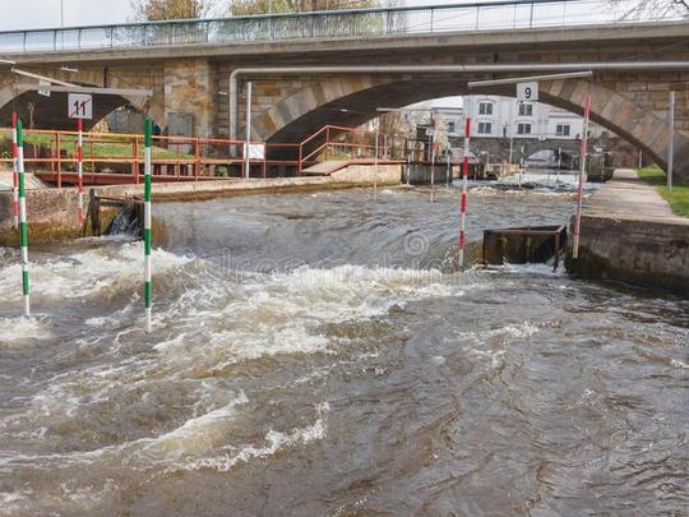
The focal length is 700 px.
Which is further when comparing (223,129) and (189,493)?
(223,129)

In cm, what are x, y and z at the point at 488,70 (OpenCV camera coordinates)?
(467, -610, 2291)

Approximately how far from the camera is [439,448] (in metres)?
3.94

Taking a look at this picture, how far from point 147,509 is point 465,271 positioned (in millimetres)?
6736

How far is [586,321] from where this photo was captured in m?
6.79

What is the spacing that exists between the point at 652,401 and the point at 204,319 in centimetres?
380

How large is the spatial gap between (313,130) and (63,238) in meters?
20.8

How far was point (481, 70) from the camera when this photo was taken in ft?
75.7

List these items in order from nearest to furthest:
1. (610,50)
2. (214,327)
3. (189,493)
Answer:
(189,493), (214,327), (610,50)

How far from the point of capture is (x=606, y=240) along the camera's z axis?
865 cm

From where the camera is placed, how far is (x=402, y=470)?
3.67 m

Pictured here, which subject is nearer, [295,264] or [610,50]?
[295,264]

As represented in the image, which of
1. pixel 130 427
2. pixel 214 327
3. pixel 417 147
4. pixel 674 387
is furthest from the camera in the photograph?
pixel 417 147

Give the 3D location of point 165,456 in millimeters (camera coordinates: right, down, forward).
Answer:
(-944, 1042, 3718)

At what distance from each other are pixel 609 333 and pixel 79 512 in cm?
483

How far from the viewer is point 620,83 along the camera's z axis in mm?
21767

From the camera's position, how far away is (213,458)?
12.2ft

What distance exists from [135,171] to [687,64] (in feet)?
50.2

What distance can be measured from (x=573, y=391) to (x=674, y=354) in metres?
1.46

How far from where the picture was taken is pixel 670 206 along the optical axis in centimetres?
1101

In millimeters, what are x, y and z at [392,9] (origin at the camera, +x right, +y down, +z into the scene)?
(1619, -8421, 23851)

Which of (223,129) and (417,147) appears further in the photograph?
(417,147)

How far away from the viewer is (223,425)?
4.14 meters
